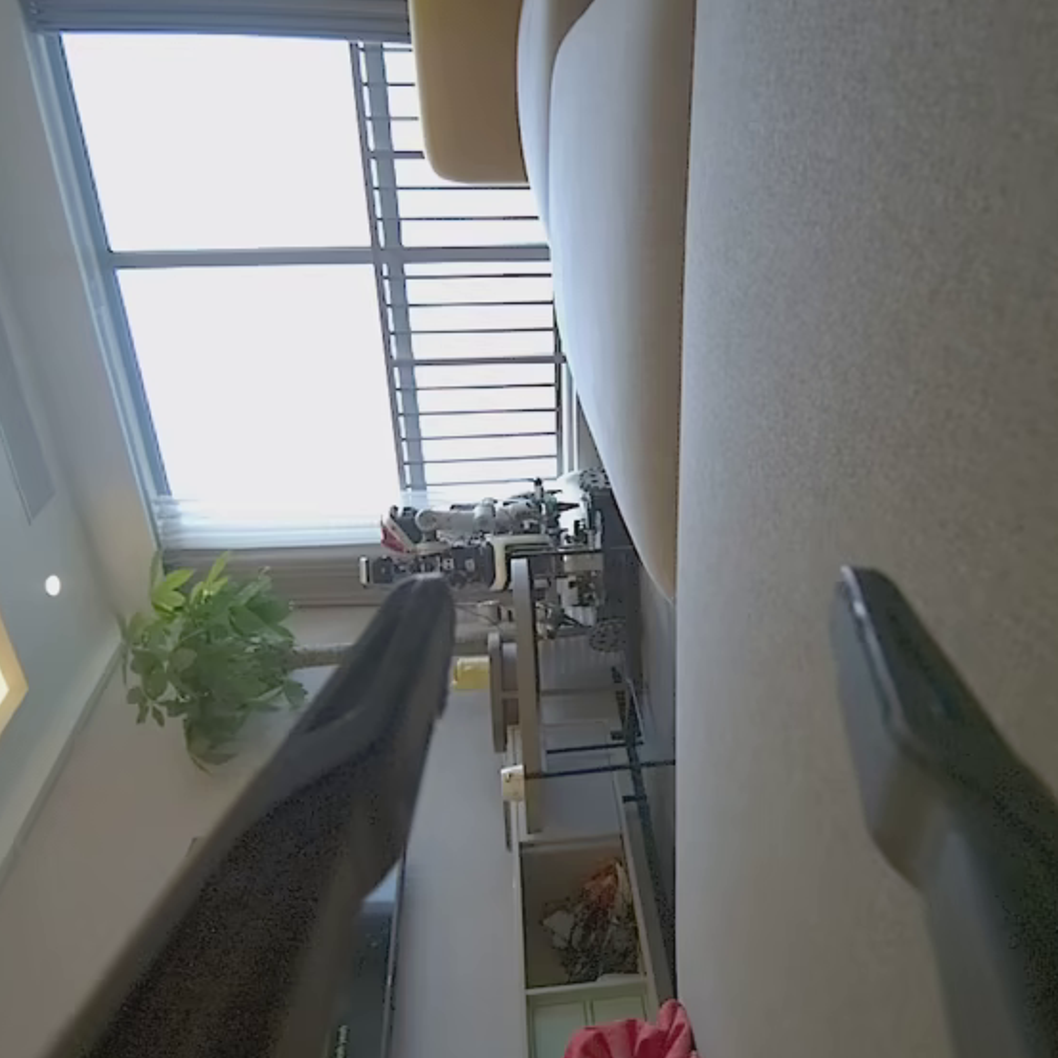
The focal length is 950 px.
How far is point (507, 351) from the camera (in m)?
3.488
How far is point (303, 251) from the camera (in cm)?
327.4
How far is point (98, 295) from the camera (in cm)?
325.0
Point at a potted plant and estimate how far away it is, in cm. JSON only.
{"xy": [213, 657], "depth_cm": 305.7}
